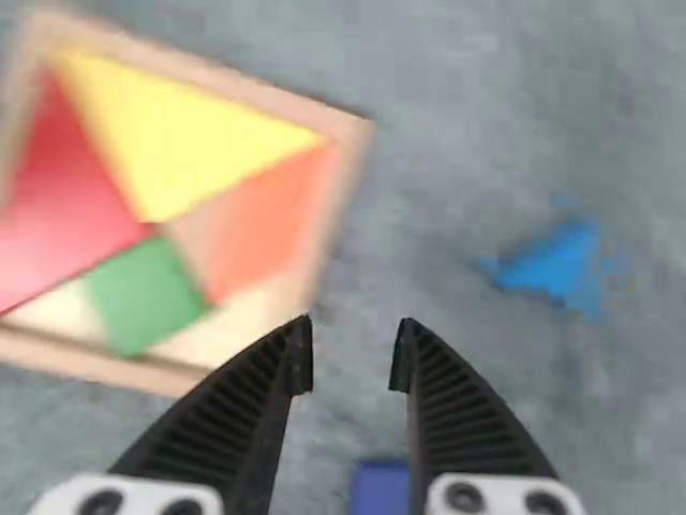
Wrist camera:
Operator: Camera distance of the surface at (598, 240)? Round it.
Robot: about 21 cm
Operator: Estimate how far the surface at (468, 261) lies from the blue triangle near (557, 267) in the physical scene. Round it.
Robot: about 3 cm
Operator: depth of the surface at (468, 261) relative to the surface at (228, 424), how much more
Round it.
Robot: about 11 cm
Operator: How far does the camera sit from the surface at (662, 147)? Round it.
Robot: about 20 cm
